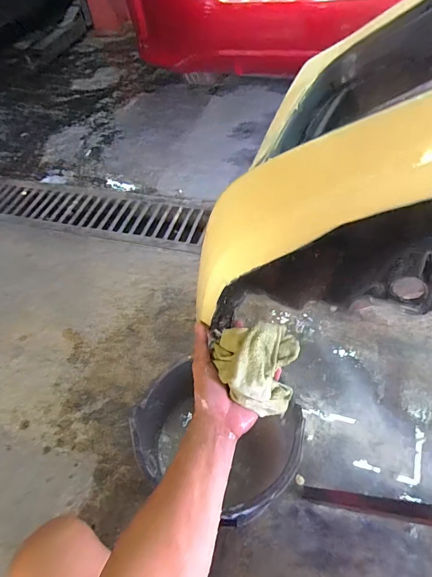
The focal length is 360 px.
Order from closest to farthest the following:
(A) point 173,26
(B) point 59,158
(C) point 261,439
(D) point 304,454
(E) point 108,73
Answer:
(C) point 261,439 < (D) point 304,454 < (A) point 173,26 < (B) point 59,158 < (E) point 108,73

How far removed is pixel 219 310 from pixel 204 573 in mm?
271

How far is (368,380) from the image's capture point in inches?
38.21

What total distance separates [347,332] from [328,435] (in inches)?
12.20

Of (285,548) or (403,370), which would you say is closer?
(285,548)

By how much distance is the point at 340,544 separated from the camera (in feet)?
2.471

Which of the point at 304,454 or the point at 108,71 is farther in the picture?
the point at 108,71

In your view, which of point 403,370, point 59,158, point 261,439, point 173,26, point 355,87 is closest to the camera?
point 355,87

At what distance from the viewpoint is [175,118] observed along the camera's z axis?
2014 mm

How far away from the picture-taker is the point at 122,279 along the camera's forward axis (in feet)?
4.152

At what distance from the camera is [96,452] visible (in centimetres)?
89.8

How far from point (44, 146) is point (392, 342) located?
1870 mm

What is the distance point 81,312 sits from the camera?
3.829 feet

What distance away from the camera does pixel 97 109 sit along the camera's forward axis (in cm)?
209.9

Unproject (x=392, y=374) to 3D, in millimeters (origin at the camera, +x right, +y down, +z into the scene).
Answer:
(478, 232, 979)

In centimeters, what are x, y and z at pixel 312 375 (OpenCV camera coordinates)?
(26.2, 23.6, 98.7)

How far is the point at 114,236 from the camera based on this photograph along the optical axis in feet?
4.742

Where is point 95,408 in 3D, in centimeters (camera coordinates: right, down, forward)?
(-32.2, 31.9, 96.2)

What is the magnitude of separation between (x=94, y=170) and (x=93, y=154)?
14.7 cm

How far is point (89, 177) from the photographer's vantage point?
166.3 cm

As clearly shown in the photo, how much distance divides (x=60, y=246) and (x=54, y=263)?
0.298 ft

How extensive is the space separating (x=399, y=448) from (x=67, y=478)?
0.792 metres
